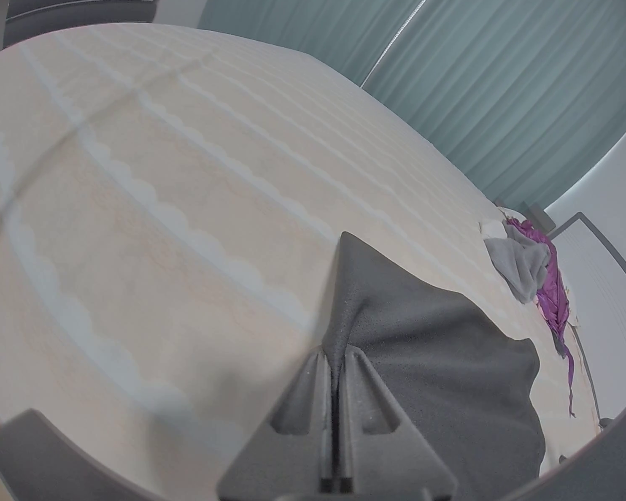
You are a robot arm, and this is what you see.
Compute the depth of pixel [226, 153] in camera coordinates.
~0.179 m
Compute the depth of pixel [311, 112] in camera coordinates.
~0.340 m
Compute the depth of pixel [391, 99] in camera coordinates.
~1.216 m
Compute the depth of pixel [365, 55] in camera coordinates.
~1.092 m
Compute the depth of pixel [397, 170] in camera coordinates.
~0.374 m
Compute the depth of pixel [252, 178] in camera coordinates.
~0.175 m
